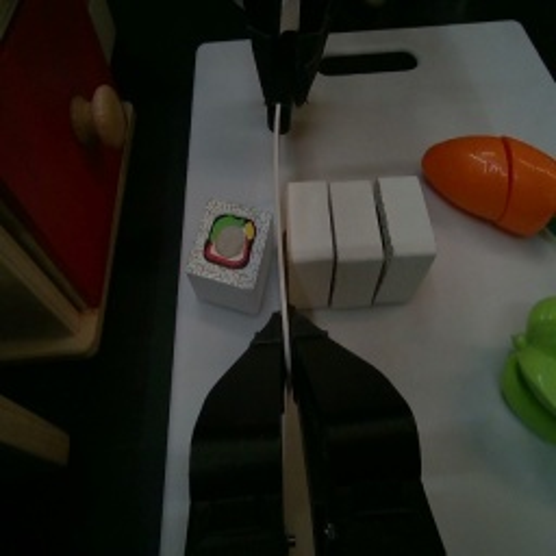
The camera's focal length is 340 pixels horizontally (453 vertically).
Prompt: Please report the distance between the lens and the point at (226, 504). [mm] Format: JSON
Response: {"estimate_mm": 71}

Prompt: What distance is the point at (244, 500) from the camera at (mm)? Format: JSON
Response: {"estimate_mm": 71}

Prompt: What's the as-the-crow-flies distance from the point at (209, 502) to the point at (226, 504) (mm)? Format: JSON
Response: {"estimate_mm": 4}

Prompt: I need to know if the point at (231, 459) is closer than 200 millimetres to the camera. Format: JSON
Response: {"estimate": true}

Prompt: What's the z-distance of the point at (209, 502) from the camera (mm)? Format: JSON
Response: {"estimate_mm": 71}

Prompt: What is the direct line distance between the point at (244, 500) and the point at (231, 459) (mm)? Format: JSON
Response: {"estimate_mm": 7}

